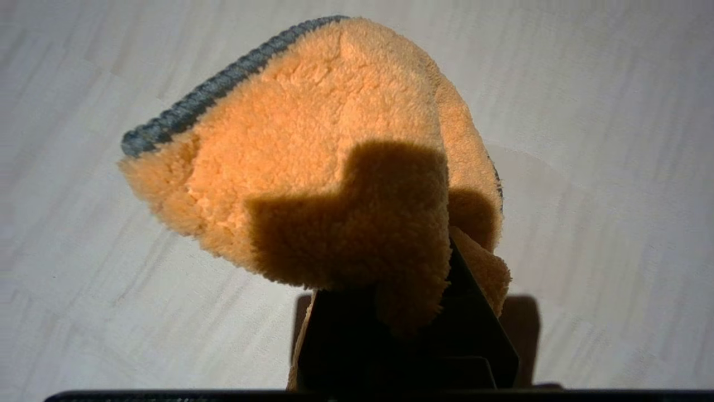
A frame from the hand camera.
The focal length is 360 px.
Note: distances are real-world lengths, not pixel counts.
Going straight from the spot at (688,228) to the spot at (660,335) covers 51 millimetres.
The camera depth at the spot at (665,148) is 170 millimetres.
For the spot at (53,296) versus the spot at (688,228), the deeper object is the spot at (53,296).
